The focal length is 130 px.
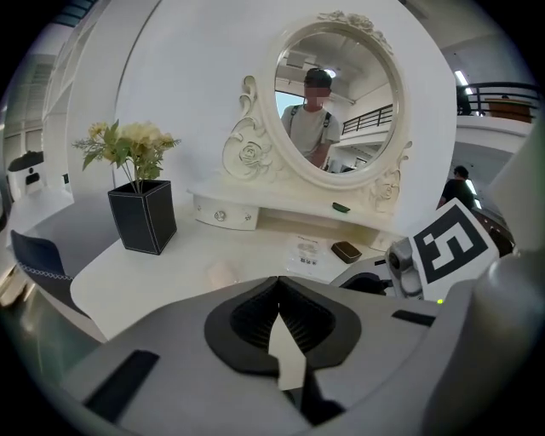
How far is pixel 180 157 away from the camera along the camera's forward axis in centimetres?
36.5

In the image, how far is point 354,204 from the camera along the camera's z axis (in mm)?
422

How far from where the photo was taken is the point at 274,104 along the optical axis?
28.4 centimetres

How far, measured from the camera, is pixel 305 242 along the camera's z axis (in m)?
0.337

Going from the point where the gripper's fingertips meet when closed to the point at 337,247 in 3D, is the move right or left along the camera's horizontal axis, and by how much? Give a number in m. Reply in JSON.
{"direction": "right", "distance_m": 0.158}

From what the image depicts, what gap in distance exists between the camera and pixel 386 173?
0.366 m

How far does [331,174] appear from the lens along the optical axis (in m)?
0.369

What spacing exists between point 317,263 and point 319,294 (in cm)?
21.1

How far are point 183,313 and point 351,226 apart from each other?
1.738ft

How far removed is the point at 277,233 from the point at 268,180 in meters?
0.165

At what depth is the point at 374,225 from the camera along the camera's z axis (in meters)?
0.329

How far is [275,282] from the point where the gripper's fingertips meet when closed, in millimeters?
16

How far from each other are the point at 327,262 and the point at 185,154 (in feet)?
1.768

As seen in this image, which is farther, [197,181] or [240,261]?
[197,181]

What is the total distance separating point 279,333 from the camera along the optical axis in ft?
0.433

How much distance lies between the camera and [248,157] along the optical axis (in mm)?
335

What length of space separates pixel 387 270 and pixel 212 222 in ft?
1.140

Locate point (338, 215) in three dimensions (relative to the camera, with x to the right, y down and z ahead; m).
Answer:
(0.171, -0.002, 0.321)

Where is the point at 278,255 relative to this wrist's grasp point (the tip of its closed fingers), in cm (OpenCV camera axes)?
(0.0, 3.0, 16.1)

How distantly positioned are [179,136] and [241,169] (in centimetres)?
26.1

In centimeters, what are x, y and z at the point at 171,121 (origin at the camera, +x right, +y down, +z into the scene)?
(-35.2, -32.8, 31.0)

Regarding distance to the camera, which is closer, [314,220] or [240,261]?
[240,261]

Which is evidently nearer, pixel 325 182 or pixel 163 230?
pixel 163 230

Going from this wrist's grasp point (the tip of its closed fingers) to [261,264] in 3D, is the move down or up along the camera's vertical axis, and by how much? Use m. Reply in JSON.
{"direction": "down", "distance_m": 0.039}

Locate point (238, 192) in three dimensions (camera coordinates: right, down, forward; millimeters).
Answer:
(-89, -60, 315)

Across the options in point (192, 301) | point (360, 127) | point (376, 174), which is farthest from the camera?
point (360, 127)

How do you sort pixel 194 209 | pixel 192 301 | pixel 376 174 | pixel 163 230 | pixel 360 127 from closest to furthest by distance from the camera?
1. pixel 192 301
2. pixel 163 230
3. pixel 194 209
4. pixel 376 174
5. pixel 360 127
